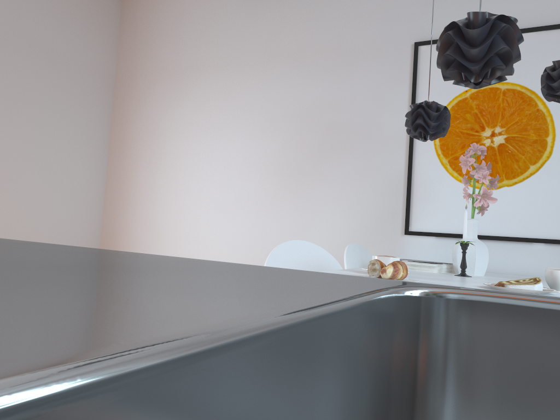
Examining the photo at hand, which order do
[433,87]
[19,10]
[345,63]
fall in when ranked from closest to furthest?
[433,87]
[345,63]
[19,10]

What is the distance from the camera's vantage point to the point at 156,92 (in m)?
3.54

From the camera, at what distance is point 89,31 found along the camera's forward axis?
352 cm

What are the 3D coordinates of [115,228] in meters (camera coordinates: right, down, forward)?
(-1.12, 0.18, 3.61)

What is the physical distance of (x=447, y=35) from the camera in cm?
184

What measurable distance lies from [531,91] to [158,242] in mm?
2442

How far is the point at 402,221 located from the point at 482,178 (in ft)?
2.08

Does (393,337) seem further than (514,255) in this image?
No

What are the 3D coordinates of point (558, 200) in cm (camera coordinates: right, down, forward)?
(137, -2, 227)

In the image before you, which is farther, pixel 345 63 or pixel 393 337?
pixel 345 63

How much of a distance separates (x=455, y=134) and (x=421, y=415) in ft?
8.25

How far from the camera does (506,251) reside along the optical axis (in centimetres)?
236

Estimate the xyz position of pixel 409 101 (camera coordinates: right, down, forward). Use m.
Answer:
(0.79, -0.56, 2.65)

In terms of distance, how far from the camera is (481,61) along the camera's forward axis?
1758 millimetres

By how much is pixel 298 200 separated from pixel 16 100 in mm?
1876

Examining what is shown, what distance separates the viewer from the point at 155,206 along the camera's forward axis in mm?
3446

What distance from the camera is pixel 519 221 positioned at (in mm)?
2334

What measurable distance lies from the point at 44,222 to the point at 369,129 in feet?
7.22

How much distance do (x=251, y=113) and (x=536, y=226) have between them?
1746mm

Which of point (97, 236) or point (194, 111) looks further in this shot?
point (97, 236)

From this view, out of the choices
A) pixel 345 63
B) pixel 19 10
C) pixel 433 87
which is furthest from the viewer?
pixel 19 10

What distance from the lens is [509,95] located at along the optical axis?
2.40 metres

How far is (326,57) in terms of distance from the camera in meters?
2.91
